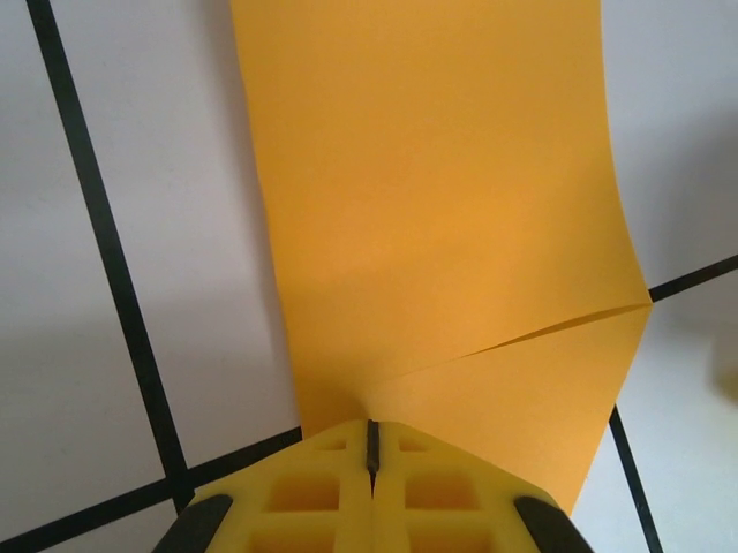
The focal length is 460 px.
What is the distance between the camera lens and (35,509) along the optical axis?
79mm

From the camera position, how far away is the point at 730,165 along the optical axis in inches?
5.47

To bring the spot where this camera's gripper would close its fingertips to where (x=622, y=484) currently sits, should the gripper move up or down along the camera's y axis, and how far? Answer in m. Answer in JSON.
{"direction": "down", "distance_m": 0.018}

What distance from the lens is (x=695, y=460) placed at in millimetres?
122

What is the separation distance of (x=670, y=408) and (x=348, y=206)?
0.102 meters

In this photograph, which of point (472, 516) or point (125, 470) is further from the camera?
point (125, 470)

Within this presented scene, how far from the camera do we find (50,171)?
8.5cm

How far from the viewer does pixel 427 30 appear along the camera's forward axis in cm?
11.0

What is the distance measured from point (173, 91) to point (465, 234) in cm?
7.1

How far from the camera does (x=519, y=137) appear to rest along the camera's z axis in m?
0.115

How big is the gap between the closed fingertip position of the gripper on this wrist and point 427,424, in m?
0.013

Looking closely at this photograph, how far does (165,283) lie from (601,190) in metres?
0.110

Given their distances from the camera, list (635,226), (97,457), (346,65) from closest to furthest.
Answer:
(97,457)
(346,65)
(635,226)

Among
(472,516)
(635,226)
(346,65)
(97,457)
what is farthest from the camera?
(635,226)

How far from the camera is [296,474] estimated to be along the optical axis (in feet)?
0.233

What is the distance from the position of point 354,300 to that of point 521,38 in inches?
3.26

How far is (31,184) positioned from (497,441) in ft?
0.358

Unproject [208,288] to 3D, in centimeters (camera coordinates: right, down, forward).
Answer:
(-3.2, 0.2, 9.1)

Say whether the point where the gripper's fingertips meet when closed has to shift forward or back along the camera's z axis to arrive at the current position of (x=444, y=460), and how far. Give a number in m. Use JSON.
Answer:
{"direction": "back", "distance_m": 0.019}

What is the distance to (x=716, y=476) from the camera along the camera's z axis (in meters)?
0.124

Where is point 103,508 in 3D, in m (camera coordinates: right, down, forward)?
(-0.048, 0.041, 0.082)

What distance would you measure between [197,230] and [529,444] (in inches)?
3.46

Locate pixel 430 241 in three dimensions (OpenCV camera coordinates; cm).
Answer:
(1.5, -0.9, 10.5)

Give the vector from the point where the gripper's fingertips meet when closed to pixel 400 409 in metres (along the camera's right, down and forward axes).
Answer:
(0.006, -0.006, 0.005)

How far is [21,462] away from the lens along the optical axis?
79mm

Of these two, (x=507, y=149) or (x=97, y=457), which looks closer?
(x=97, y=457)

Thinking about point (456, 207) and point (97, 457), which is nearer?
point (97, 457)
